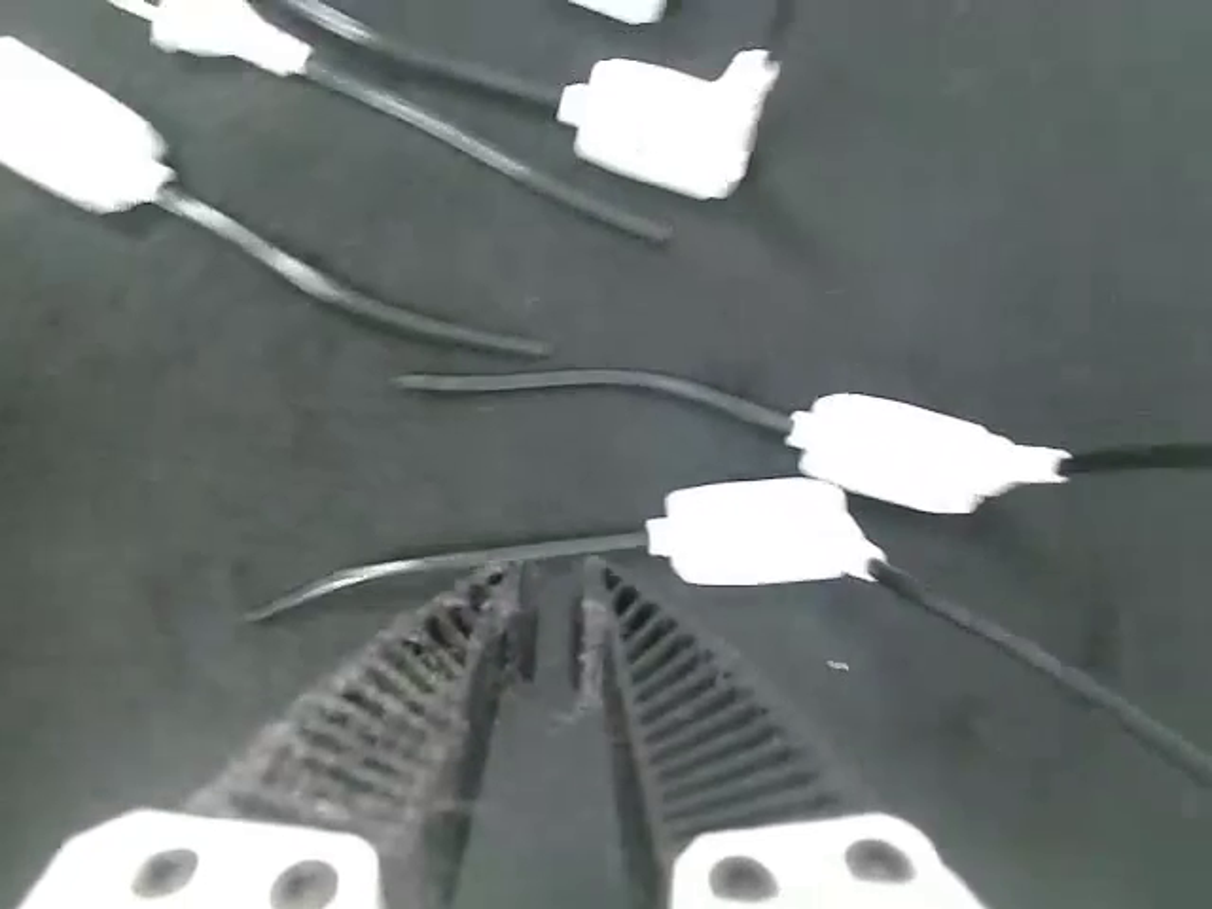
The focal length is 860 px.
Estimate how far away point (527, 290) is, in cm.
27.5
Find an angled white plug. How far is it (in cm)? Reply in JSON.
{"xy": [667, 125], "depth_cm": 27.3}
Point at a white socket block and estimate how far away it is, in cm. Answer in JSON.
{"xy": [76, 133], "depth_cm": 26.2}
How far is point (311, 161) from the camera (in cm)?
27.1
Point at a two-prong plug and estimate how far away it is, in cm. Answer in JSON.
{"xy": [218, 31], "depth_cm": 26.7}
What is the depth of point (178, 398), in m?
0.266
